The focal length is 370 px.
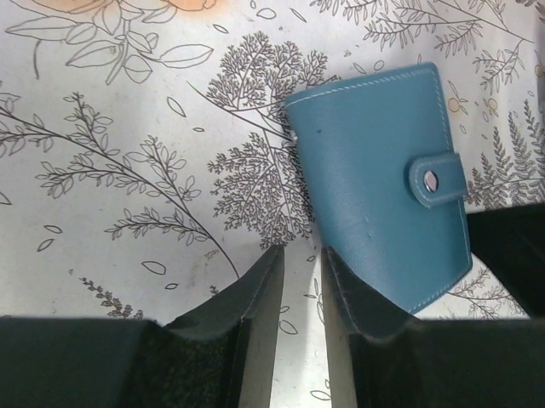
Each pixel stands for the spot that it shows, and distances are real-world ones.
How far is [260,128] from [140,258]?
0.068m

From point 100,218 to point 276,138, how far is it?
72 millimetres

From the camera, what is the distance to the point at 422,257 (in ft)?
0.512

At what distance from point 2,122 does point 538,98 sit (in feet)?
0.924

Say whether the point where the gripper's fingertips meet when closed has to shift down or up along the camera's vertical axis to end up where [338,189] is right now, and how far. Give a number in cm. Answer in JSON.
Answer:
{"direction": "up", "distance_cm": 2.6}

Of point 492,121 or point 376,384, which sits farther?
point 492,121

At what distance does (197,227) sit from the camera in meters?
0.141

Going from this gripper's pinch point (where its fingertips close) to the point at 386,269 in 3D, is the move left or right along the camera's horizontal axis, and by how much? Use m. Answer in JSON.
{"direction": "right", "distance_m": 0.035}

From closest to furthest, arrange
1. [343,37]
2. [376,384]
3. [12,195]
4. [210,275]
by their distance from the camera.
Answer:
[376,384] < [12,195] < [210,275] < [343,37]

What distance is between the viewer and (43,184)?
0.124 m

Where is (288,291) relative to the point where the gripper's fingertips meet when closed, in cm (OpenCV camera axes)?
(-0.6, 1.6, 0.5)

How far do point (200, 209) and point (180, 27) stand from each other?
69 millimetres

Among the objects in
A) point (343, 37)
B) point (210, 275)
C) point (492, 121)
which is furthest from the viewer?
point (492, 121)

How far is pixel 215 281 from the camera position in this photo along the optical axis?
0.469 feet

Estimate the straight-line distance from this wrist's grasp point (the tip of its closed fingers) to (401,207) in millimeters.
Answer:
47

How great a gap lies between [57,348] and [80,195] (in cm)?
10.6

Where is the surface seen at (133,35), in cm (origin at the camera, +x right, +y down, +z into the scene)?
(-4.9, -6.0, 13.5)

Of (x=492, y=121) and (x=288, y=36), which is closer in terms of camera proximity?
(x=288, y=36)

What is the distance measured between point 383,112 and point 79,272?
0.129m

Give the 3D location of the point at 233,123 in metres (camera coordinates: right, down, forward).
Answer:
(-0.015, -0.032, 0.148)

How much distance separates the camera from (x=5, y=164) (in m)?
0.121

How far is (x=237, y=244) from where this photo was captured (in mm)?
147

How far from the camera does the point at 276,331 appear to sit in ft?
0.481

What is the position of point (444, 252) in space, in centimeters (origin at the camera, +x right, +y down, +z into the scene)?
(8.0, 2.3, 16.1)

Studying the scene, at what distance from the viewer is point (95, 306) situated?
0.420ft

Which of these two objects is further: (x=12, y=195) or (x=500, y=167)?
(x=500, y=167)

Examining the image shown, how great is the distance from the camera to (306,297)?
157 mm
